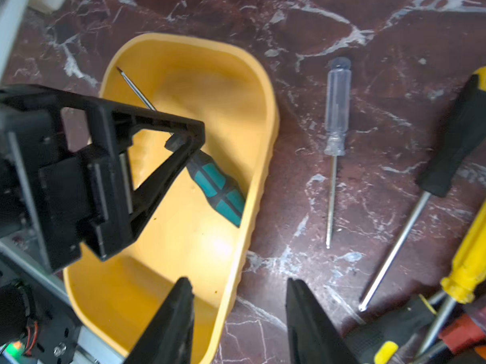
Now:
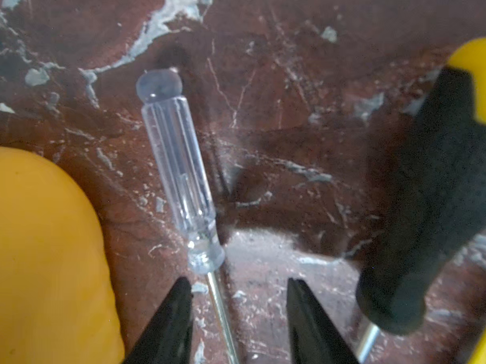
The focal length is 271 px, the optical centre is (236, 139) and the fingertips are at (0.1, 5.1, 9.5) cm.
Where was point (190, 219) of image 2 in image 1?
[334, 128]
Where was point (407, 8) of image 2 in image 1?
[459, 58]
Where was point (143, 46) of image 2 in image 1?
[332, 50]
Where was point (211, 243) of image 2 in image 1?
[341, 142]
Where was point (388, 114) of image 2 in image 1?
[444, 99]
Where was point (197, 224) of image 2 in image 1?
[336, 131]
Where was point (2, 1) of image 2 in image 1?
[270, 20]
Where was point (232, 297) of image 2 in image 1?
[337, 186]
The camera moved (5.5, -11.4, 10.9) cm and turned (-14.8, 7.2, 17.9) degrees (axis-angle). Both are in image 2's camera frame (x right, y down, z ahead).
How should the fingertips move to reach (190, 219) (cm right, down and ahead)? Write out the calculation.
Match in image 1: (334, 128)
Lens distortion: small
With the camera's turn undone = (334, 128) rotated by (14.8, -7.2, -17.9) degrees = (283, 33)
Disparity in y = 33 - 219 = -186 px
Pixels from centre = 33 - 139 = -106 px
Depth = (focal length · move down - pixels from centre · move ahead) / disparity = (271 · (-11.4) - (-106) · 10.9) / (-186) = (-3089.4 - (-1155.4)) / (-186) = -1934 / (-186) = 10.4 cm
Right of the camera ≈ -1.8 cm
Down from the camera ≈ 2.9 cm
Offset = (right, down, depth) - fingertips = (-1.8, 2.9, 10.4) - (0.1, 5.1, 9.5) = (-1.9, -2.2, 0.9) cm
Would closing now pinch that exact spot? no
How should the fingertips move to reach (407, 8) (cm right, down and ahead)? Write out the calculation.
Match in image 1: (459, 58)
Lens distortion: small
With the camera's turn undone = (459, 58) rotated by (14.8, -7.2, -17.9) degrees = (388, -81)
Disparity in y = -81 - 8 = -89 px
Pixels from centre = -81 - 139 = -220 px
Depth = (focal length · move down - pixels from centre · move ahead) / disparity = (271 · (-11.4) - (-220) · 10.9) / (-89) = (-3089.4 - (-2398)) / (-89) = -691.4 / (-89) = 7.8 cm
Right of the camera ≈ 4.9 cm
Down from the camera ≈ -3.5 cm
Offset = (right, down, depth) - fingertips = (4.9, -3.5, 7.8) - (0.1, 5.1, 9.5) = (4.8, -8.6, -1.7) cm
Would closing now pinch that exact spot? no
